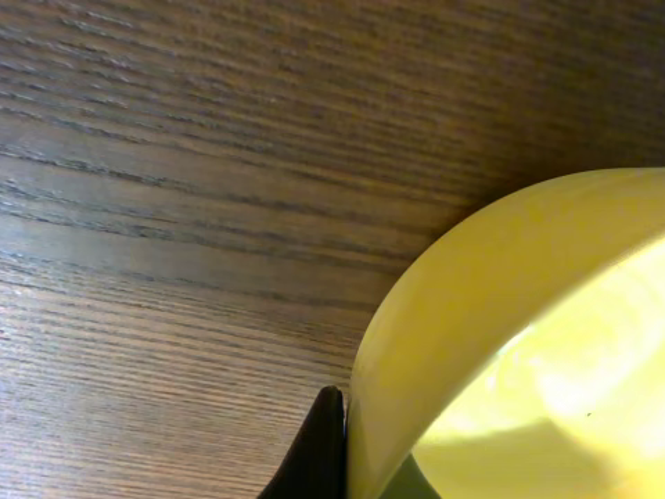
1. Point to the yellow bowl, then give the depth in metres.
x=601, y=333, 0.10 m
